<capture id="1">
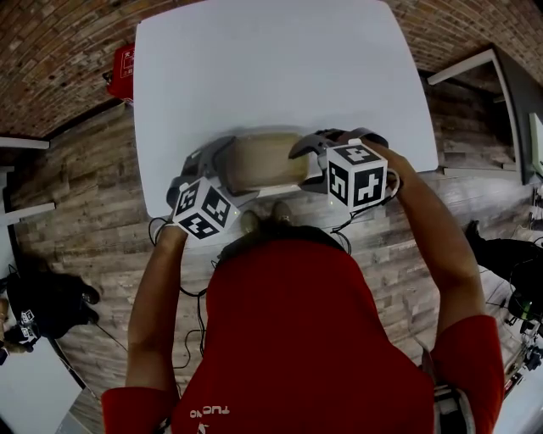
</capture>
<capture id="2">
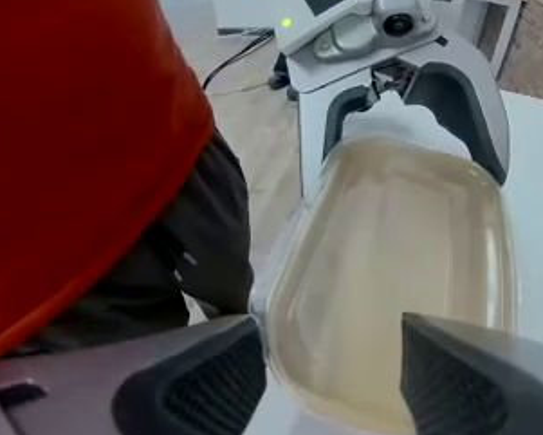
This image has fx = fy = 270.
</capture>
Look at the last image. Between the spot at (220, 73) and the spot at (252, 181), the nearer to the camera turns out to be the spot at (252, 181).
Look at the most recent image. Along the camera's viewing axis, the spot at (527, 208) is 172 millimeters out.
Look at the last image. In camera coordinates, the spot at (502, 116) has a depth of 126 millimeters.
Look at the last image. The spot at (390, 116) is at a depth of 264 millimeters.
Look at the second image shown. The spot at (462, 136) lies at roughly 163 millimeters from the camera.
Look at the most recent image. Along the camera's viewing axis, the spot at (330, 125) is 168 millimeters out.
